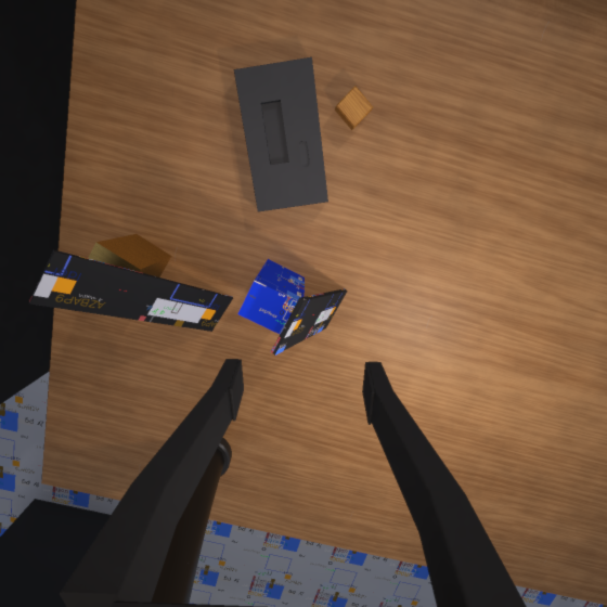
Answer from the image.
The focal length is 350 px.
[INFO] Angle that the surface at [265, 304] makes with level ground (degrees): 0
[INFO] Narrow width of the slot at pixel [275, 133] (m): 0.025
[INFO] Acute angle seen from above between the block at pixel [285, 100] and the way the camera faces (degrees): 9
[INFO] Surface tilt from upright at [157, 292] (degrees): 46
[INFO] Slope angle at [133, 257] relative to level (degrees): 90
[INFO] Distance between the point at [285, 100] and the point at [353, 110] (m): 0.087
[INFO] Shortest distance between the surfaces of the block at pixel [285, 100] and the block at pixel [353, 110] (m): 0.023
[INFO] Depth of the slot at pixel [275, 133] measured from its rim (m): 0.008
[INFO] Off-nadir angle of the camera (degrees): 17
